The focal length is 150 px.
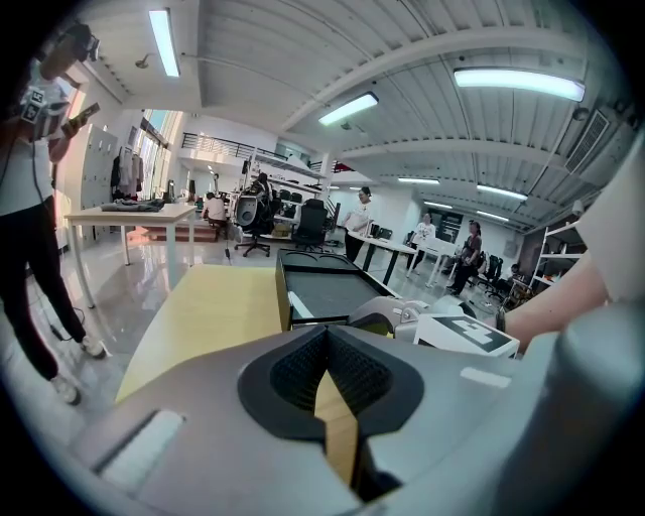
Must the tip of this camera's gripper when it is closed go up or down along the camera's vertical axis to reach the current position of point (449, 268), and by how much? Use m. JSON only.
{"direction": "down", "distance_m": 1.074}

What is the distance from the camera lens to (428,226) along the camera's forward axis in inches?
334.59

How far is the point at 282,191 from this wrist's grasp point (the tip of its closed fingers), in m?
9.199

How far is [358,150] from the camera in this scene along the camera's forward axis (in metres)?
9.166

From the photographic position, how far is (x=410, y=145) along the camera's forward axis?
6.594 metres

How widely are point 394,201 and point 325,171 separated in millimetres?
8432

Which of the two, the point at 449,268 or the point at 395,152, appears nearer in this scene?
the point at 395,152

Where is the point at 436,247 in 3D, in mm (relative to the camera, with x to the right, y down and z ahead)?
(6385, -445, 7846)

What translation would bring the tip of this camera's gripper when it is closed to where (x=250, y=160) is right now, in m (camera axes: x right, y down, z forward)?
(-3.889, -4.799, 6.376)

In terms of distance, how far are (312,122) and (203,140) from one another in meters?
8.231

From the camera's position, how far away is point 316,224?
23.465ft

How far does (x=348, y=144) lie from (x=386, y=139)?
9.012 ft

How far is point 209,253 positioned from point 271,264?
272.5 cm

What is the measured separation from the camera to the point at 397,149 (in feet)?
23.761

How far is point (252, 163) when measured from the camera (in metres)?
6.363

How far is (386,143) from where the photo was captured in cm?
751.2

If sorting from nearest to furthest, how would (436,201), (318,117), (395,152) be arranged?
(318,117)
(395,152)
(436,201)

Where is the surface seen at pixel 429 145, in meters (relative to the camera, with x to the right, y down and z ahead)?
(5.146, -5.533, 5.871)

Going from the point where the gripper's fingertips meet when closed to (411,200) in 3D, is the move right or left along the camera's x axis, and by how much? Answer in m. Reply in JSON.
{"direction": "right", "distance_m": 8.463}

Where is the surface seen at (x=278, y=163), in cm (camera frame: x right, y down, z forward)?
(-271.4, -505.9, 751.1)

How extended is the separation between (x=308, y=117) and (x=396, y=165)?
728.0cm

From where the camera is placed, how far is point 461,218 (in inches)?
503.88

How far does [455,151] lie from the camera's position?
5.701 m

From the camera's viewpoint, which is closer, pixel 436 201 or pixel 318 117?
pixel 318 117

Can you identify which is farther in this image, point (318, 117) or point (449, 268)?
point (449, 268)

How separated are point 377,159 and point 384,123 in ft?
14.738

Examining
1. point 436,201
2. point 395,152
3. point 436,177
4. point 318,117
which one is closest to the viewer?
point 318,117
